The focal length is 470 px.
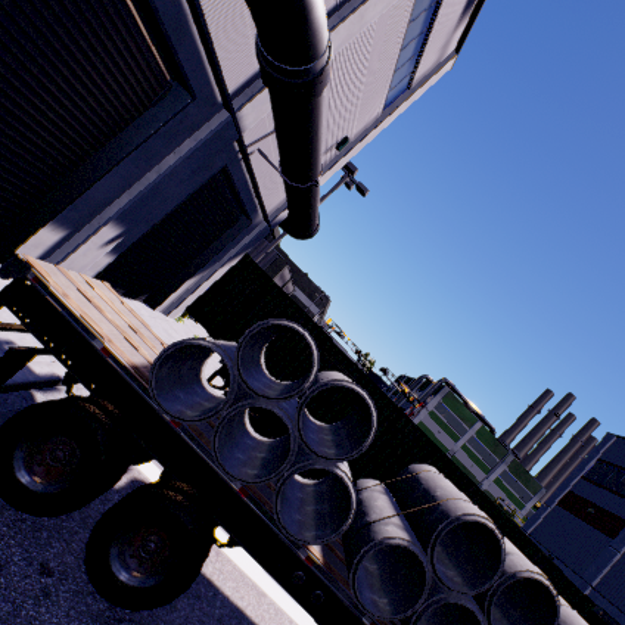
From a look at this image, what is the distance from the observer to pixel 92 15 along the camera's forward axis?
6536mm

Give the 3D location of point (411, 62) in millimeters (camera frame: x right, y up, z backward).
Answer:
(3538, 8523, -16357)

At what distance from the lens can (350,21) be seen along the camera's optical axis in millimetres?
10217

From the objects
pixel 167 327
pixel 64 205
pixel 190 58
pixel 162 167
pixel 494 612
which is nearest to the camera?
pixel 494 612

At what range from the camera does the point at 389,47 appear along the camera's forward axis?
13535 mm

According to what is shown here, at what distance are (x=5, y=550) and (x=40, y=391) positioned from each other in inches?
110

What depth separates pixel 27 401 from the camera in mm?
6339

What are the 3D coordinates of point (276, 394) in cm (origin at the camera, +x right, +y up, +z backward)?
(-35, -89, -506)

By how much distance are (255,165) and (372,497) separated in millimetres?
9811

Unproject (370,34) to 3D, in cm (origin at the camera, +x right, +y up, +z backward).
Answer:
(154, 684, -1197)

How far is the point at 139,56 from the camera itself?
25.1ft

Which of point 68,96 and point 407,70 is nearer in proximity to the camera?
point 68,96

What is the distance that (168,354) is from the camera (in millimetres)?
4989

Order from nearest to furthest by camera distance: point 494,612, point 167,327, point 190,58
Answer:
1. point 494,612
2. point 190,58
3. point 167,327

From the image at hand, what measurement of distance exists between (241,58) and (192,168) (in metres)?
2.44

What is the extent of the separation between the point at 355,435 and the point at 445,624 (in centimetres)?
260

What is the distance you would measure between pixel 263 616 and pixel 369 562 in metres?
1.83

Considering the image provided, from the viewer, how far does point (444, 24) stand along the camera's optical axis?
15.3 metres

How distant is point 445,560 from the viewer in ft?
17.7

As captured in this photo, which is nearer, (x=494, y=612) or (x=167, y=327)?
(x=494, y=612)

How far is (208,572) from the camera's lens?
21.0 feet

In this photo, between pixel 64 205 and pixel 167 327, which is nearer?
pixel 64 205

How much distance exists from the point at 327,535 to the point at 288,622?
3.18 meters
